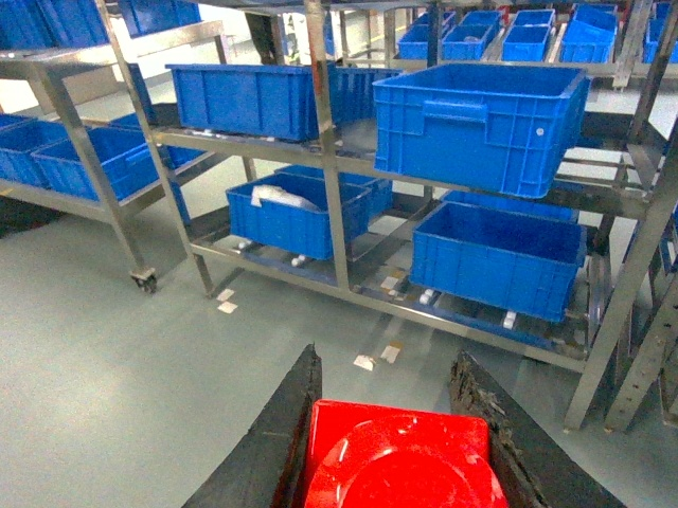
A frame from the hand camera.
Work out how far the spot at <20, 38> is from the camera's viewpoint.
1.60 m
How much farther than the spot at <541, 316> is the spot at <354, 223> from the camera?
0.38 m
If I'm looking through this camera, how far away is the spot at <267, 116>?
1.10 m
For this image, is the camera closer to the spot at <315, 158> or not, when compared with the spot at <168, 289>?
yes
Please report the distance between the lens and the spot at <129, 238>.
1.60 m
